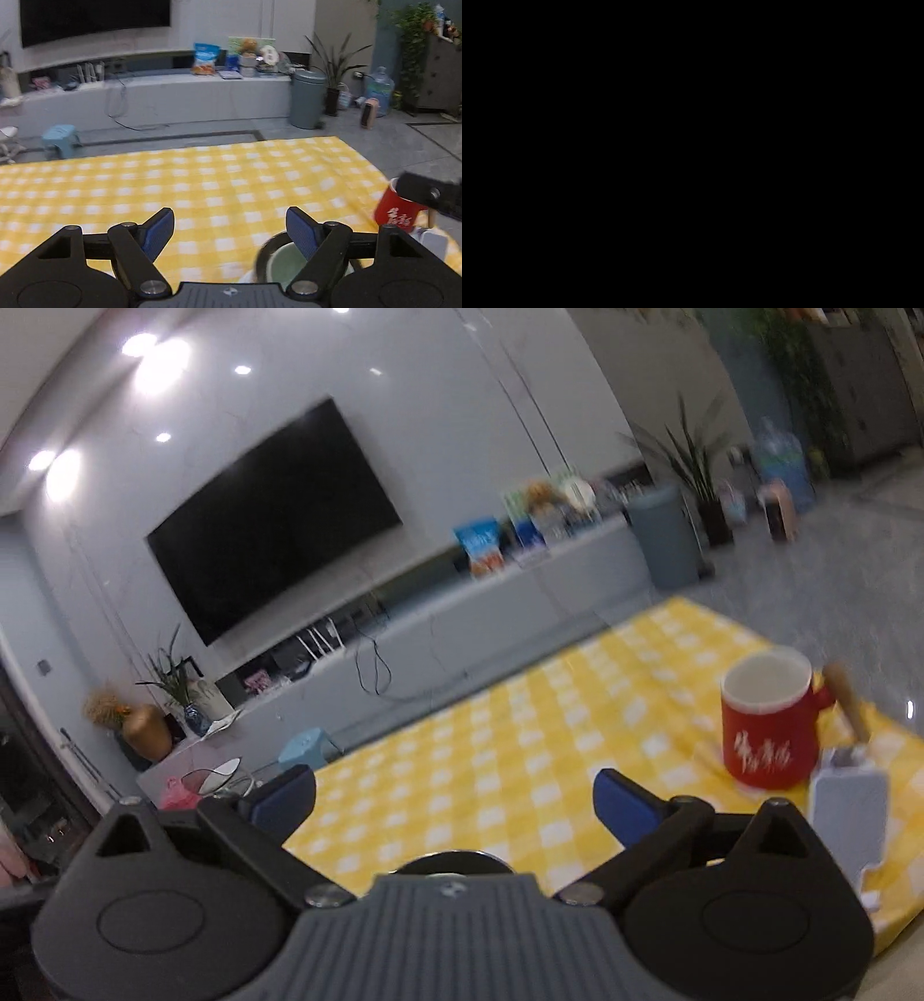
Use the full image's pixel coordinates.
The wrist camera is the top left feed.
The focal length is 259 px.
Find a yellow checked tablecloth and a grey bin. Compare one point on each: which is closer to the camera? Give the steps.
Yellow checked tablecloth: pixel (193, 188), depth ≈ 55.3 cm
Grey bin: pixel (306, 99), depth ≈ 180.2 cm
Depths: 55.3 < 180.2
Closer: yellow checked tablecloth
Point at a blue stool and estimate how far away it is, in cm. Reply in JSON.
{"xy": [59, 140], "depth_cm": 132.1}
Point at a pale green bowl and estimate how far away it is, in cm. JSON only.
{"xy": [286, 263], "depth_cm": 26.2}
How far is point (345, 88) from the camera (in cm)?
224.8
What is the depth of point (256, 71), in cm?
196.3
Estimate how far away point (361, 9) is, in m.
1.97
